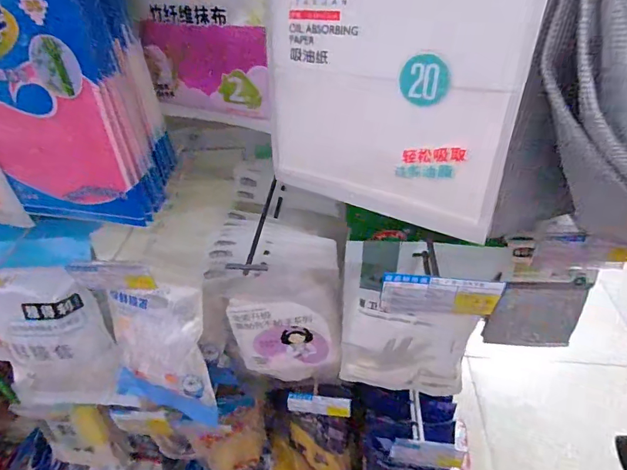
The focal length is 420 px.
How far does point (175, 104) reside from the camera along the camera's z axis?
0.455 m

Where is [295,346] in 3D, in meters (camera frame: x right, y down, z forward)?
(-0.025, 0.149, 0.557)

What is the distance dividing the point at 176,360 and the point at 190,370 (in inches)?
0.91

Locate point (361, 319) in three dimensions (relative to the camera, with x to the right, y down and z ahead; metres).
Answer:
(0.056, 0.102, 0.512)

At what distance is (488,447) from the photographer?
1.332 meters

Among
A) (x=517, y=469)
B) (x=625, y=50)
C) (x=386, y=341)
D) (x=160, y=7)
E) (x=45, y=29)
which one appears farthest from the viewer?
(x=517, y=469)

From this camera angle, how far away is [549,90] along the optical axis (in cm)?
31.8

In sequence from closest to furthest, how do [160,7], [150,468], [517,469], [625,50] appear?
[625,50] < [160,7] < [150,468] < [517,469]

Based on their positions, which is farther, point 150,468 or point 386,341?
point 150,468

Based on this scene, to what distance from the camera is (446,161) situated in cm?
32.9

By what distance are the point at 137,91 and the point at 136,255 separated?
0.785ft

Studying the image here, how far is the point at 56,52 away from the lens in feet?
1.083

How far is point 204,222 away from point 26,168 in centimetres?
22.9

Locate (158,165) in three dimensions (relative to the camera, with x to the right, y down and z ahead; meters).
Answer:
(-0.177, -0.078, 0.457)

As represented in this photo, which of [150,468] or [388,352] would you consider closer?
[388,352]

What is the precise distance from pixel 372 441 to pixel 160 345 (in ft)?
1.348

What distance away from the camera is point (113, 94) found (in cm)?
36.3

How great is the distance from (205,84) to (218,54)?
0.037 m

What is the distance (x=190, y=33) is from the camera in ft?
1.313

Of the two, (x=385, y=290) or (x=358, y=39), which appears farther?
(x=385, y=290)

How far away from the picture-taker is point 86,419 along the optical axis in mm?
794

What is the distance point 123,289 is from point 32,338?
0.189 meters

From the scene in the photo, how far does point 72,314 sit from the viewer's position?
0.564 metres
